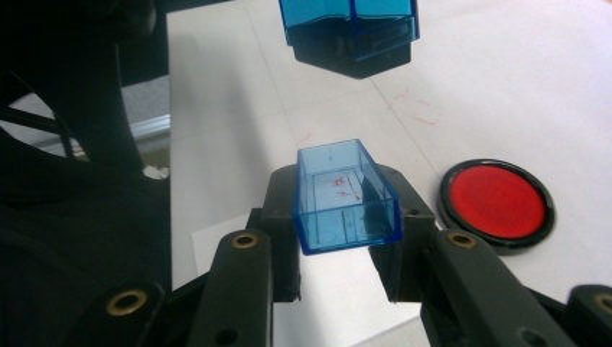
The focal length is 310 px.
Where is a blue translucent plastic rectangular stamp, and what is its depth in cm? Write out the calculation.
Pixel: (334, 216)
Edge pixels: (294, 202), (392, 188)
Span in pixels = √((392 - 294)² + (202 - 188)²) = 99 px
Real span ≈ 2.6 cm
Distance from the camera = focal length × real span / span in pixels = 310 × 2.6 / 99 = 8.1 cm
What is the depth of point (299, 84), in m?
0.313
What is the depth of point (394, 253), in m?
0.078
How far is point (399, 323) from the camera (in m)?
0.176
